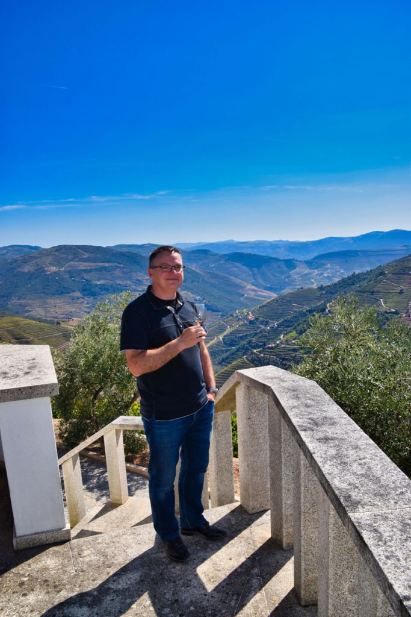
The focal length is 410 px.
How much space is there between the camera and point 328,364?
304 inches

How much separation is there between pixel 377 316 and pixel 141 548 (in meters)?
9.08

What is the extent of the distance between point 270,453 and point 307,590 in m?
0.67

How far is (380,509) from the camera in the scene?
1.07 m

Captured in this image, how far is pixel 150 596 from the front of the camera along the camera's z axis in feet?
7.02

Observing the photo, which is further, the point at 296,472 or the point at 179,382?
the point at 179,382

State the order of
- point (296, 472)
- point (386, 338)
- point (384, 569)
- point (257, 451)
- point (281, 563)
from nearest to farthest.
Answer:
point (384, 569)
point (296, 472)
point (281, 563)
point (257, 451)
point (386, 338)

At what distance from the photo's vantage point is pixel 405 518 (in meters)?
1.04

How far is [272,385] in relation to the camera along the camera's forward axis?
7.43 feet

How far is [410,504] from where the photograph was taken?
1100 millimetres

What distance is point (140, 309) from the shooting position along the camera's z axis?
2486 millimetres

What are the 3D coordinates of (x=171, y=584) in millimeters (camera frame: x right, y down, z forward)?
(-184, 1480, 2221)

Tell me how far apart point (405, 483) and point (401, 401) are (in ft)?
16.5

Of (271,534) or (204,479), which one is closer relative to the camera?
(271,534)

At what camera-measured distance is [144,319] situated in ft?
8.11

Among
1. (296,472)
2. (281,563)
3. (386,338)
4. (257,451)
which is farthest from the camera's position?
(386,338)

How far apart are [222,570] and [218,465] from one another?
117 cm

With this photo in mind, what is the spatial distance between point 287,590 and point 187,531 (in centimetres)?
93

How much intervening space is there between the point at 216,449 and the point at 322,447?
83.7 inches

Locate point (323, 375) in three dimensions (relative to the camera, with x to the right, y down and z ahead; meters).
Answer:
(2.00, 1.13, 7.02)

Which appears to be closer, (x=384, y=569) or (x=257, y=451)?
(x=384, y=569)

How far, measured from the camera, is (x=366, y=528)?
39.5 inches

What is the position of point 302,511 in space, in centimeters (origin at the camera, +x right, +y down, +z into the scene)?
(39, 80, 164)
